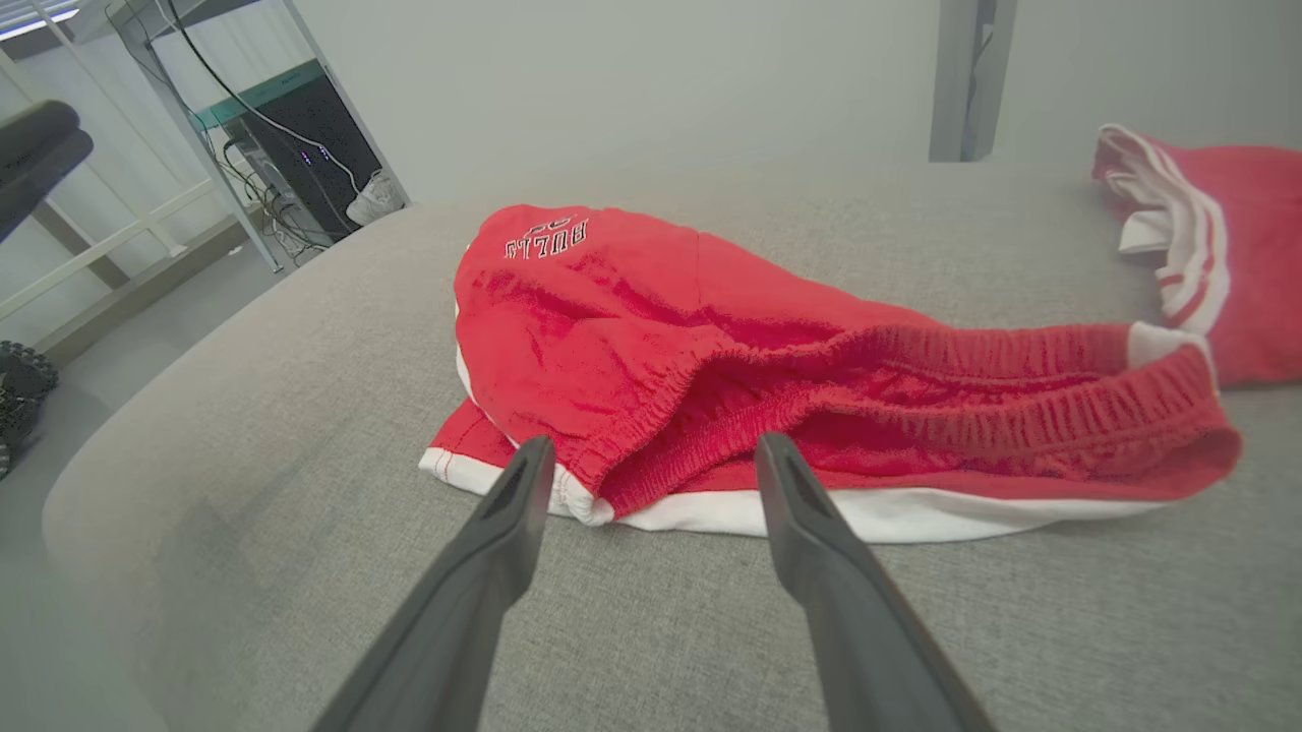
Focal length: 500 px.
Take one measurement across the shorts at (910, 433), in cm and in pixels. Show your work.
Real size ≈ 27.0 cm
Endpoints: (456, 334), (1190, 495)
Size in the image = sqrt((1190 - 456)^2 + (495 - 334)^2) = 751 px
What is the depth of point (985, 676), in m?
0.123
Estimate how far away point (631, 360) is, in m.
0.189
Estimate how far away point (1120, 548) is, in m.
0.132
